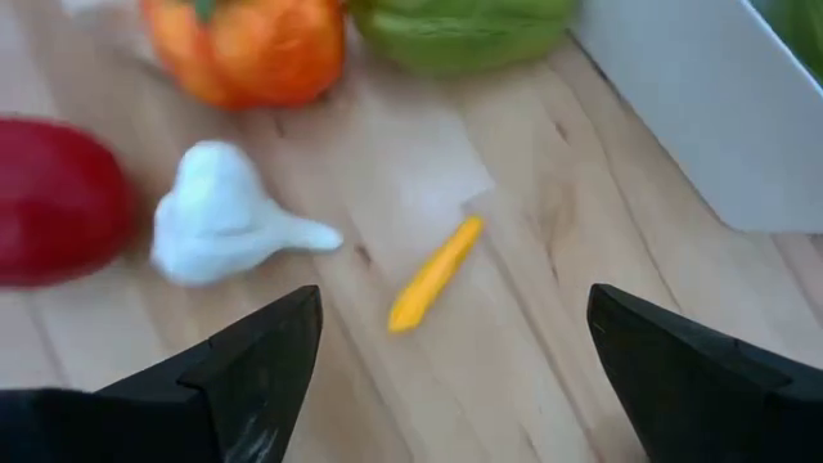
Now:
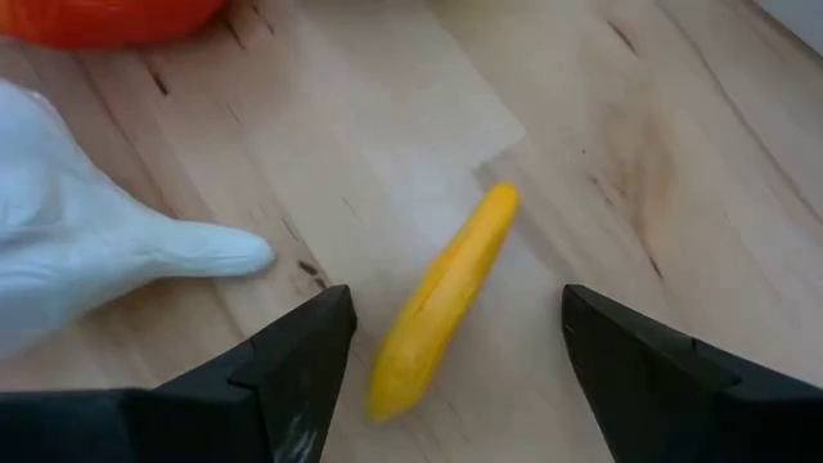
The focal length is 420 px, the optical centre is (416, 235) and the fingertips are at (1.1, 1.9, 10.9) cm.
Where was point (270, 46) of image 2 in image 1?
[348, 113]
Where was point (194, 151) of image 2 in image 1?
[300, 171]
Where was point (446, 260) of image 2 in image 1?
[439, 255]
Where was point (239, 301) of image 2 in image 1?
[323, 267]
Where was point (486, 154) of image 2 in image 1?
[468, 194]
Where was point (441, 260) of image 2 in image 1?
[436, 254]
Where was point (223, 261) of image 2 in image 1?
[316, 243]
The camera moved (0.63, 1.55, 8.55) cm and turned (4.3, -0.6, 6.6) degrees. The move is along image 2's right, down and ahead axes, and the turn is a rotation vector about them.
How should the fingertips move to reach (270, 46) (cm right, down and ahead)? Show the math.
Same point in image 1: (348, 113)
Lens distortion: small
Without the rotation = (348, 113) rotated by (-4.3, 0.6, -6.6) degrees = (342, 155)
Shift in y = 155 − 46 = 109 px
Pixels from centre = 155 − 235 = -80 px
Depth = (focal length × move down − pixels from centre × move ahead) / shift = (420 × 1.55 − (-80) × 8.55) / 109 = (651 − (-684)) / 109 = 1335 / 109 = 12.2 cm
Right of the camera = (x − centre x) × depth / focal length = (270 − 416) × 12.2 / 420 = -4.2 cm
Down from the camera = (y − centre y) × depth / focal length = (46 − 235) × 12.2 / 420 = -5.5 cm
From the fingertips = (right, down, depth) − fingertips = (-4.2, -5.5, 12.2) − (1.1, 1.9, 10.9) = (-5.3, -7.4, 1.3) cm
Between the fingers? no
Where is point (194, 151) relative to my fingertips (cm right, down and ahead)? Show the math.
Same point in image 1: (300, 171)
Lens distortion: small
Without the rotation = (300, 171) rotated by (-4.3, 0.6, -6.6) degrees = (301, 216)
Shift in x = 301 − 194 = 107 px
Pixels from centre = 301 − 416 = -115 px
Depth = (focal length × move right − pixels from centre × move ahead) / shift = (420 × 0.63 − (-115) × 8.55) / 107 = (264.6 − (-983.25)) / 107 = 1247.85 / 107 = 11.7 cm
Right of the camera = (x − centre x) × depth / focal length = (194 − 416) × 11.7 / 420 = -6.2 cm
Down from the camera = (y − centre y) × depth / focal length = (151 − 235) × 11.7 / 420 = -2.3 cm
From the fingertips = (right, down, depth) − fingertips = (-6.2, -2.3, 11.7) − (1.1, 1.9, 10.9) = (-7.3, -4.2, 0.8) cm
Between the fingers? no
